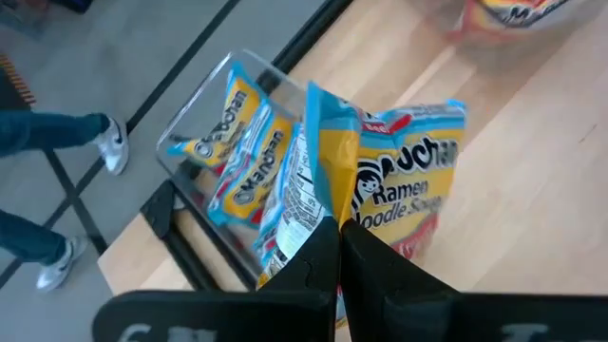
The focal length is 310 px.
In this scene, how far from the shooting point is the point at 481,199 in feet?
1.03

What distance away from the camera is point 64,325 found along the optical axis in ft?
4.74

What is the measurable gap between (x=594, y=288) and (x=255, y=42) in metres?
1.49

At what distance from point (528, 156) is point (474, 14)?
0.15m

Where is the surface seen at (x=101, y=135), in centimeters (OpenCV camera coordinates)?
(-103.2, -19.7, 153.1)

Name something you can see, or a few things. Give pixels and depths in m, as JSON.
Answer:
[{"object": "blue-and-yellow packet", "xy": [389, 180], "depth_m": 0.125}]

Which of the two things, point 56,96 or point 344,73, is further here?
point 56,96

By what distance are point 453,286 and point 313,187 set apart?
264 mm

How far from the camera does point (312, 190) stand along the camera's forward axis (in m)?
0.11

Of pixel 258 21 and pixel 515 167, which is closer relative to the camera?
pixel 515 167

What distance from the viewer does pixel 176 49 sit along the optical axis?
1.65 m

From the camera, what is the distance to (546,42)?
0.33 metres

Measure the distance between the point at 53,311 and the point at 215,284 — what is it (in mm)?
1664

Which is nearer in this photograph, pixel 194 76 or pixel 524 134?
pixel 524 134

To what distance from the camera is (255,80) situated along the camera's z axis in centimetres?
41.7

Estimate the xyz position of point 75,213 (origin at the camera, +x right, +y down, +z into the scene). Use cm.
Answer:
(-120.7, 20.3, 159.0)

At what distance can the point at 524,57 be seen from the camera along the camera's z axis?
0.33 m

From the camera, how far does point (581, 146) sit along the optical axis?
29.4 cm
